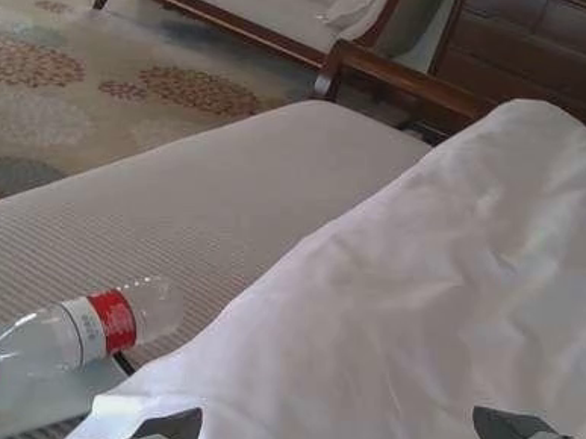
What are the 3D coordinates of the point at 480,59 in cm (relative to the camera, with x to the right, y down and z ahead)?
(89.4, -75.3, 290.5)

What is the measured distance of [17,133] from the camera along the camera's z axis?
194.5 centimetres

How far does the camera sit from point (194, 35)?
3.62 meters

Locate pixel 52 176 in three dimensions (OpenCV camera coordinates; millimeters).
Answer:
(-708, -124, 1795)

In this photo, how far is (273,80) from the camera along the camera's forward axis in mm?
3257

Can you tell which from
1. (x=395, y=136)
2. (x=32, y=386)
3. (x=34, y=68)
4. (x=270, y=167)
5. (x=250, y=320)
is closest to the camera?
(x=250, y=320)

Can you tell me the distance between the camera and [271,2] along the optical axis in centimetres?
312.5

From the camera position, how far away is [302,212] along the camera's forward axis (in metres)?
1.04

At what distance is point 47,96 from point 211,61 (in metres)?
1.17

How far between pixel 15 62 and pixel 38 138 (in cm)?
64.9

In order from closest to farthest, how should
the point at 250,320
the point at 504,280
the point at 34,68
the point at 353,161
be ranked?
the point at 250,320
the point at 504,280
the point at 353,161
the point at 34,68

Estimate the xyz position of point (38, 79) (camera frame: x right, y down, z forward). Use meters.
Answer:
(-0.976, -0.532, 2.377)

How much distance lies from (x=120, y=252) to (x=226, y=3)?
260.8 cm

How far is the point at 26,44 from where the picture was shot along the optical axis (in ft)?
8.72

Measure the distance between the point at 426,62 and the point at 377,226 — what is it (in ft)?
9.78

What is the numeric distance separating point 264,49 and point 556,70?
1.44 meters

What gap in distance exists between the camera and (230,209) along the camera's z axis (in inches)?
38.46

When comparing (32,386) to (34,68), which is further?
(34,68)

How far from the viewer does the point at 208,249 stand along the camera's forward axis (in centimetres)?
85.4

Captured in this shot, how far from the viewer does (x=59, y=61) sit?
260.9 cm

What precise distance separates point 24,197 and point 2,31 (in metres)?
2.22

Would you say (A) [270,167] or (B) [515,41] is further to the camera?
(B) [515,41]
